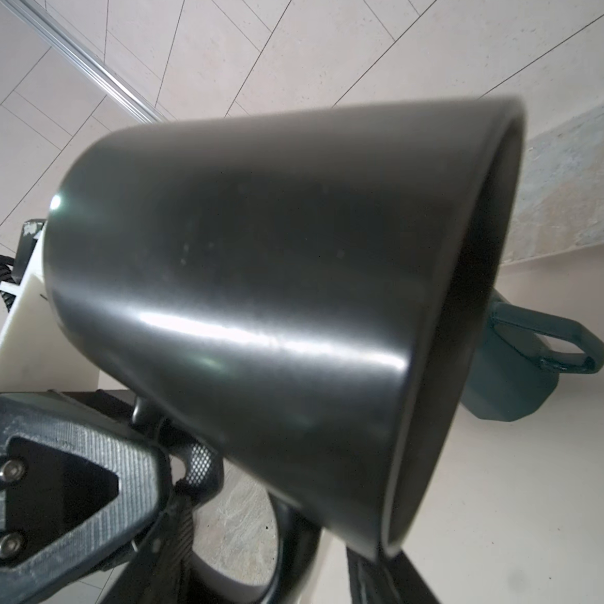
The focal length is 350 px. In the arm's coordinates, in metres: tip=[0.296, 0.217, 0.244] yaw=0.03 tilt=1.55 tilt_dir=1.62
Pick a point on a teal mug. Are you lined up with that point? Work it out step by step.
Teal mug: pixel (528, 370)
Where the gripper would land if lowered straight down: below the image
Gap right in the image ≈ 0.072 m
Gap up in the image ≈ 0.153 m
Image right, in the arm's axes = (cos(yaw), sin(yaw)) = (cos(0.03), sin(0.03)) = (1.000, 0.030)
Image up, in the arm's axes = (-sin(yaw), cos(yaw)) = (-0.030, 1.000)
Move = gap right · image right + gap up · image up = 0.072 · (1.000, 0.030) + 0.153 · (-0.030, 1.000) = (0.067, 0.155) m
Goal = tip + move = (0.296, 0.217) + (0.067, 0.155) = (0.363, 0.372) m
Distance to move = √(0.067² + 0.155²) = 0.169 m
Lined up (within 0.02 m)? 0.169 ≥ 0.02, so no
